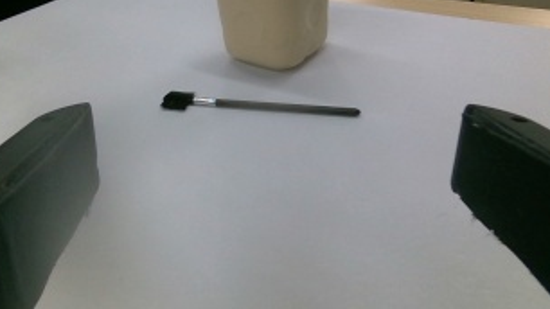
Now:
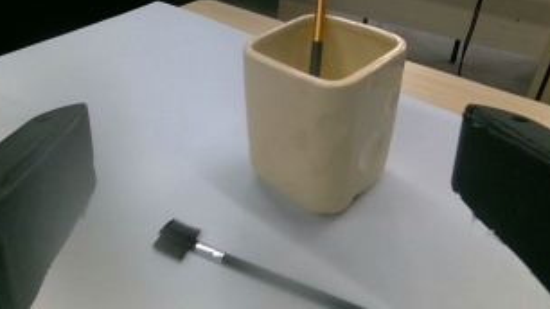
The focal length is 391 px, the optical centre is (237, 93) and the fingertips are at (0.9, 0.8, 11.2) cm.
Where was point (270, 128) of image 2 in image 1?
[237, 5]
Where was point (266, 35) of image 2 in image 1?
out of view
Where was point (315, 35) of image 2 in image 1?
out of view
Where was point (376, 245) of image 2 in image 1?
[326, 80]
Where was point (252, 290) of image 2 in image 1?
[242, 116]
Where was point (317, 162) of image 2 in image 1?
[274, 20]
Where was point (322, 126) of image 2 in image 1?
out of view
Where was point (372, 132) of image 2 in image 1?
out of view
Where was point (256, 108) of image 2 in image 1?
out of view
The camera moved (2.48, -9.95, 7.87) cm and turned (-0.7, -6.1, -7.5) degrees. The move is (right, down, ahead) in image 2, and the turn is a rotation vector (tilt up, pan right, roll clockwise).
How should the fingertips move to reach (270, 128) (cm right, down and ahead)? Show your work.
Same point in image 1: (237, 5)
Lens distortion: small
Without the rotation = (237, 5) rotated by (0.7, 6.1, 7.5) degrees = (291, 3)
Disparity in y = 3 - 128 = -125 px
Pixels from centre = 3 - 93 = -90 px
Depth = (focal length * move down - pixels from centre * move ahead) / disparity = (391 * (-9.95) - (-90) * 7.87) / (-125) = (-3890.45 - (-708.3)) / (-125) = -3182.15 / (-125) = 25.5 cm
Right of the camera = (x - centre x) * depth / focal length = (270 - 237) * 25.5 / 391 = 2.2 cm
Down from the camera = (y - centre y) * depth / focal length = (128 - 93) * 25.5 / 391 = 2.3 cm
Offset = (right, down, depth) - fingertips = (2.2, 2.3, 25.5) - (0.9, 0.8, 11.2) = (1.3, 1.5, 14.3) cm
Is that point where the fingertips would close? no
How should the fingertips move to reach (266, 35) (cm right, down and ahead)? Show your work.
Same point in image 1: out of view, so can't triangulate
Depth by eye: about 26.0 cm
Right of the camera = (x - centre x) * depth / focal length = (266 - 237) * 26.0 / 391 = 1.9 cm
Down from the camera = (y - centre y) * depth / focal length = (35 - 93) * 26.0 / 391 = -3.9 cm
Offset = (right, down, depth) - fingertips = (1.9, -3.9, 26.0) - (0.9, 0.8, 11.2) = (1.0, -4.7, 14.8) cm
Is that point where the fingertips would close? no
